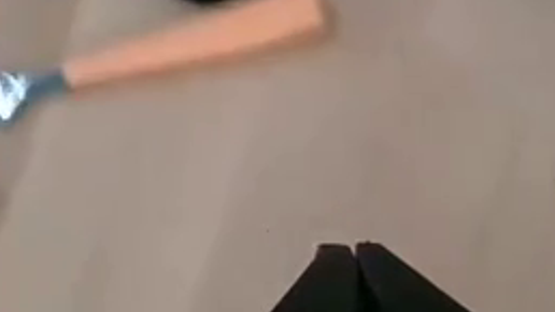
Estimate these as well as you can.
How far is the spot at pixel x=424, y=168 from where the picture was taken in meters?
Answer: I'd say 0.243 m.
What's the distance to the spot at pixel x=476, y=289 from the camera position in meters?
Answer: It's 0.233 m away.
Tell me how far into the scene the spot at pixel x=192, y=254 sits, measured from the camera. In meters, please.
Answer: That's 0.264 m.
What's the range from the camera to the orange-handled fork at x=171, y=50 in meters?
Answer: The orange-handled fork at x=171, y=50 sits about 0.273 m away.
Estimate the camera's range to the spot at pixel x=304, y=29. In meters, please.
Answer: Approximately 0.256 m.
